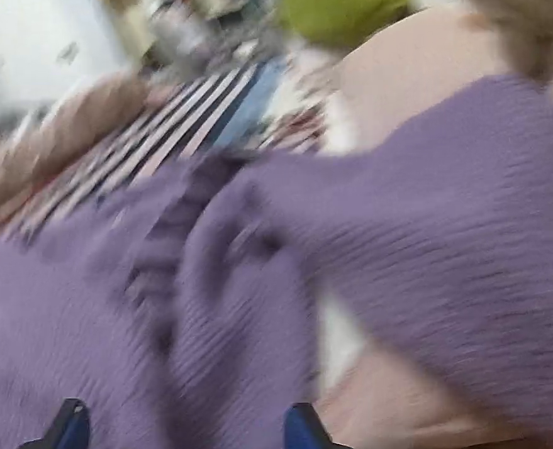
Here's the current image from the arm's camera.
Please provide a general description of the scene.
A purple knitted garment lies loosely spread in the foreground, with the tips of a gripper visible along the lower edge. Behind it are a striped fabric, pinkish-beige soft items and a lime-green object. The image is somewhat blurred, particularly in the background.
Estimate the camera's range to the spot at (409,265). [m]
around 0.151 m
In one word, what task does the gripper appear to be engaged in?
Folding
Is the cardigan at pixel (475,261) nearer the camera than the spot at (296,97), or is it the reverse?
the cardigan at pixel (475,261)
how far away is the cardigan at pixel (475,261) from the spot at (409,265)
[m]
around 0.030 m
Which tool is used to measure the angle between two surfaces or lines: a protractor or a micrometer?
A protractor
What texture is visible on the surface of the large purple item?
The purple item has a fine ribbed, knitted texture.
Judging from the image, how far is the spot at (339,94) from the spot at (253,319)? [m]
around 0.459 m
